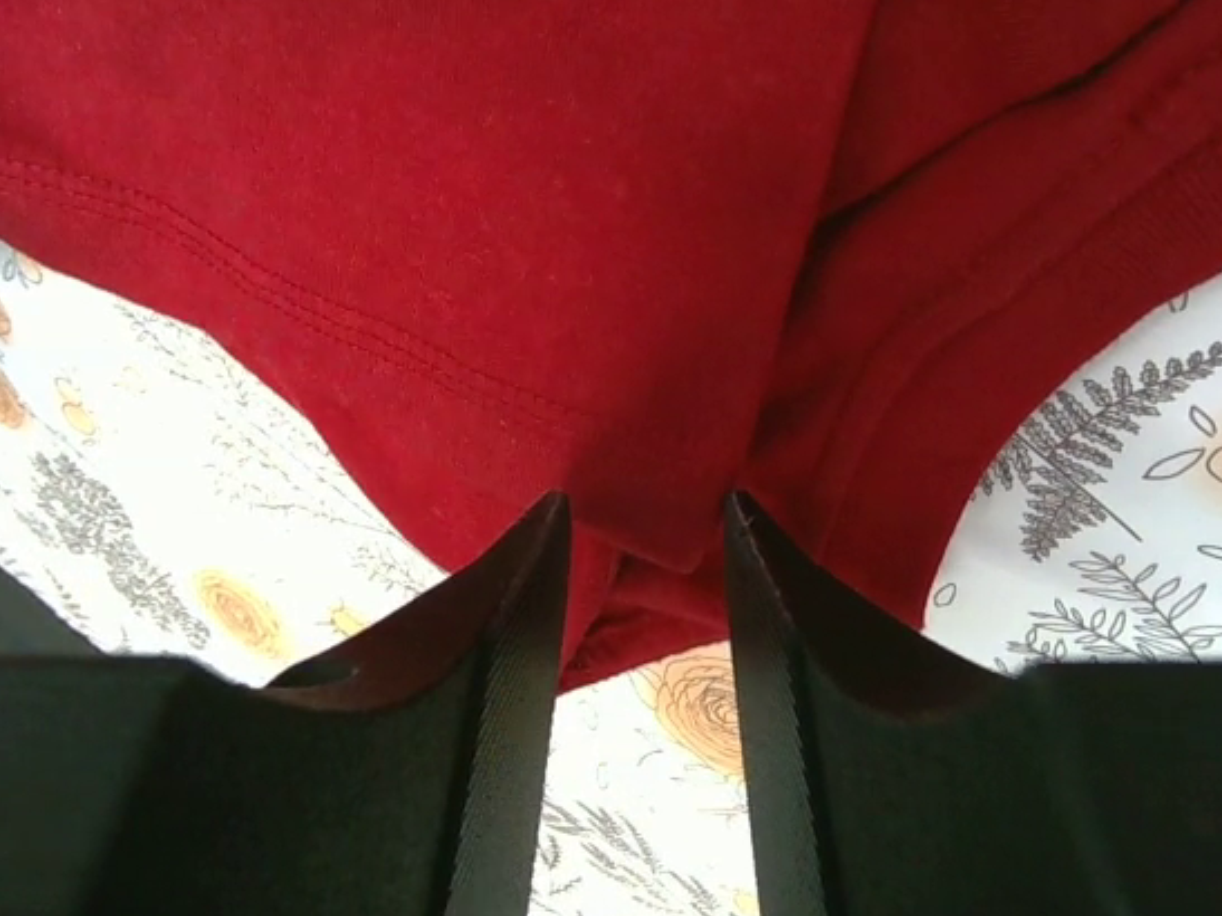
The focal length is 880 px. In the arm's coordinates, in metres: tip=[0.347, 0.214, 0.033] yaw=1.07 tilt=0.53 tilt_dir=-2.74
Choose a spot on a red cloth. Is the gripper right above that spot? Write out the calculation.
Red cloth: at (644, 184)
Going straight down, the gripper lands at: (648, 504)
Gap right in the image: about -0.002 m
Gap up in the image: about 0.055 m
Image right, in the arm's axes = (cos(yaw), sin(yaw)) = (cos(1.07), sin(1.07)) = (0.480, 0.877)
Image up, in the arm's axes = (-sin(yaw), cos(yaw)) = (-0.877, 0.480)
Move = gap right * image right + gap up * image up = -0.002 * (0.480, 0.877) + 0.055 * (-0.877, 0.480) = (-0.049, 0.025) m
Target = tip + move = (0.347, 0.214) + (-0.049, 0.025) = (0.298, 0.239) m
Length of the move = sqrt((-0.049)^2 + 0.025^2) = 0.055 m
Lined up (within 0.02 m)? 0.055 >= 0.02, so no
